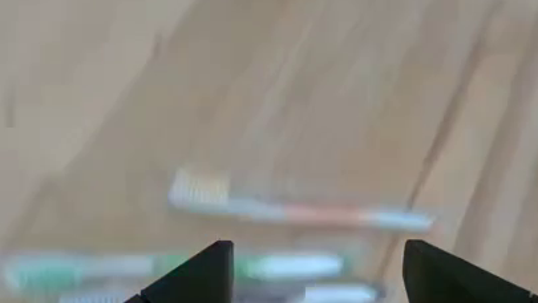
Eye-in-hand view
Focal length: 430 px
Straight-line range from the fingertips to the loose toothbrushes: 14.9 cm.
